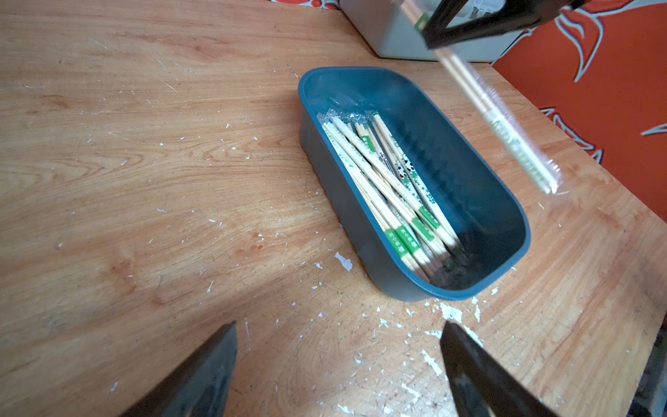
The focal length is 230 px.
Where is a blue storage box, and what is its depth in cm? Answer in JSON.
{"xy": [483, 210], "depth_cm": 25.5}
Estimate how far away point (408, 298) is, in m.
0.188
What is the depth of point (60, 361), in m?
0.135
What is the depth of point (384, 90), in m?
0.306
